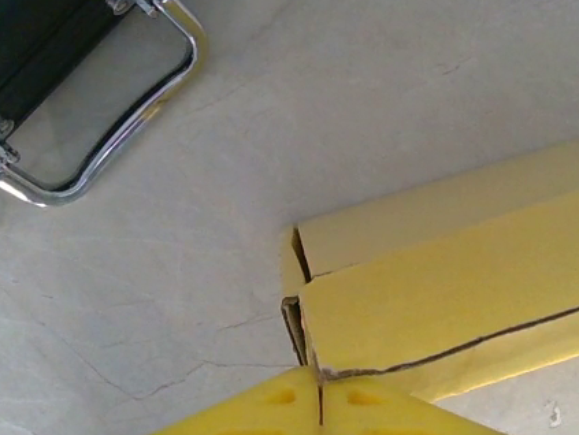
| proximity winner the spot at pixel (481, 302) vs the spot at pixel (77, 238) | the spot at pixel (481, 302) |
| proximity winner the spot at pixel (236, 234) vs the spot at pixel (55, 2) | the spot at pixel (55, 2) |
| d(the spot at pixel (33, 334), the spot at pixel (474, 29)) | 24.2 cm |
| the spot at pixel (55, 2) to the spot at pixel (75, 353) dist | 14.9 cm |
